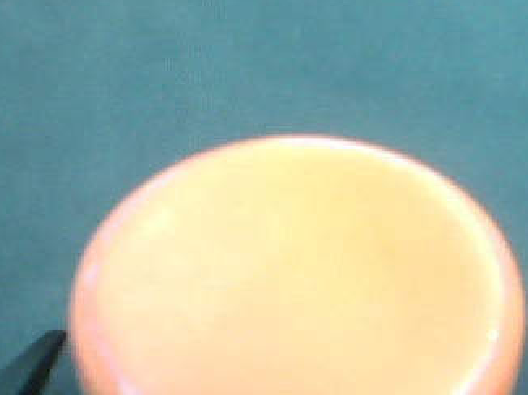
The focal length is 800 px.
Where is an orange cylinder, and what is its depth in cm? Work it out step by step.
Location: (298, 305)
Endpoints: (75, 356), (519, 356)
Size in the image = 519 − 75 = 444 px
Actual size ≈ 4.6 cm
Distance from the camera = focal length × actual size / size in the image = 800 × 4.6 / 444 = 8.3 cm
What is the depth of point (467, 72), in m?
0.631
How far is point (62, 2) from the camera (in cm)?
69.2
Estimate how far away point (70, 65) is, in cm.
63.1
